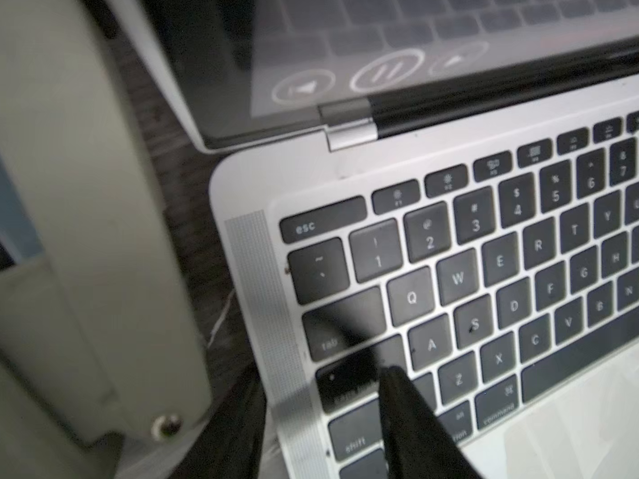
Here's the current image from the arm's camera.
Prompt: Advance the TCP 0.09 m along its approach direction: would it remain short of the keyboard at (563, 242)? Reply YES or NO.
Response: NO.

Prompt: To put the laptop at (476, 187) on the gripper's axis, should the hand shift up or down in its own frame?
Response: Up.

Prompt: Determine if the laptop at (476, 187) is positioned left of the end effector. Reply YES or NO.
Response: NO.

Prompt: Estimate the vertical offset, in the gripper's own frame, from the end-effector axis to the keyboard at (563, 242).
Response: Up by 0.025 m.

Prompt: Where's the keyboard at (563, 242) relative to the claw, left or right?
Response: Right.

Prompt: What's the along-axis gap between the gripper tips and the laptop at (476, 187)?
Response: 0.033 m.

